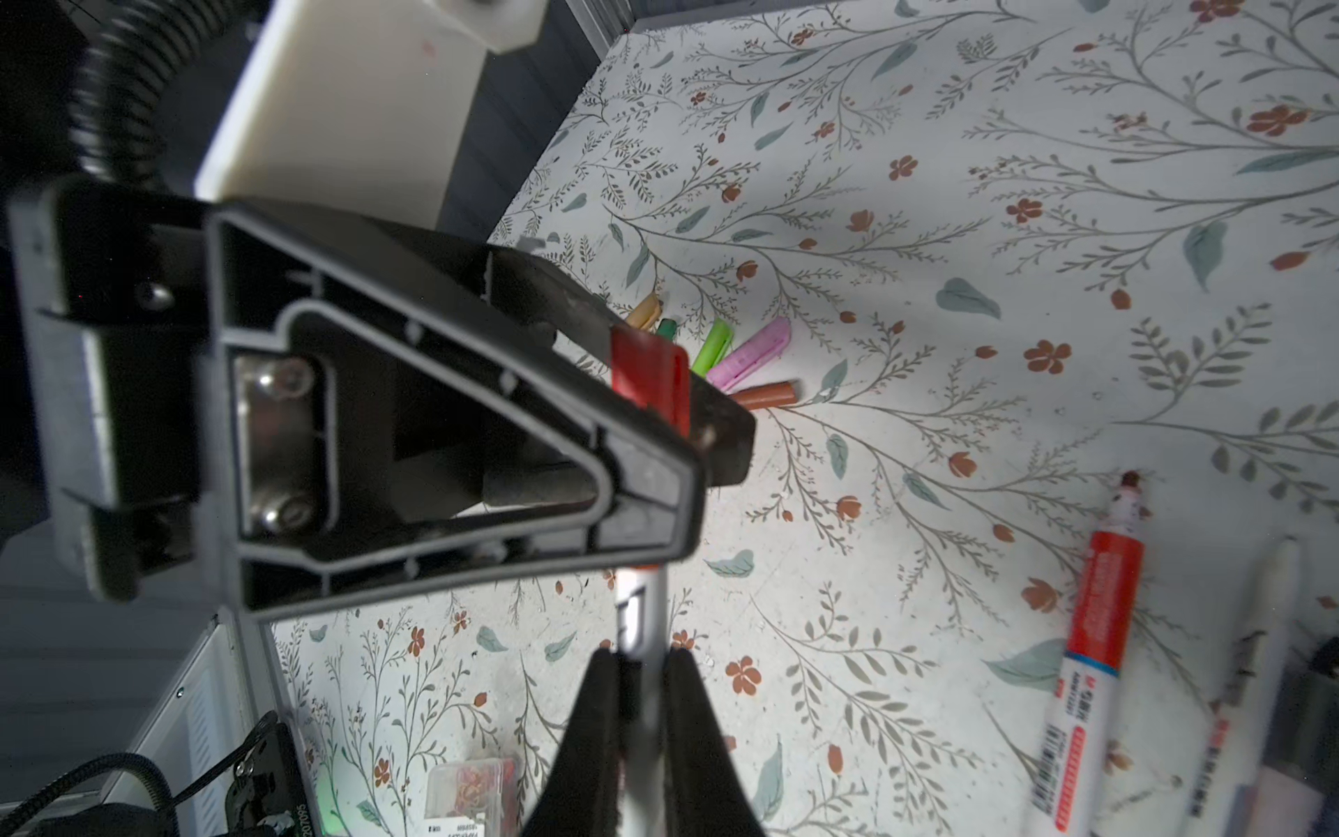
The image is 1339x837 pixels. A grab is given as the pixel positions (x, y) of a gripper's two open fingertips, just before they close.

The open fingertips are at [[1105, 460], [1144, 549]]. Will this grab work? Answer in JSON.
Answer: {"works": false, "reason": "blocked"}

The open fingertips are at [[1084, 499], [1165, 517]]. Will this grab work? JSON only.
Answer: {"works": true}

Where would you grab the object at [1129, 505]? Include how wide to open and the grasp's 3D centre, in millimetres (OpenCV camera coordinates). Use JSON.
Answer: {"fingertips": [[1068, 490], [1186, 518]], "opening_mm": 33, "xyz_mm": [188, 35, 183]}

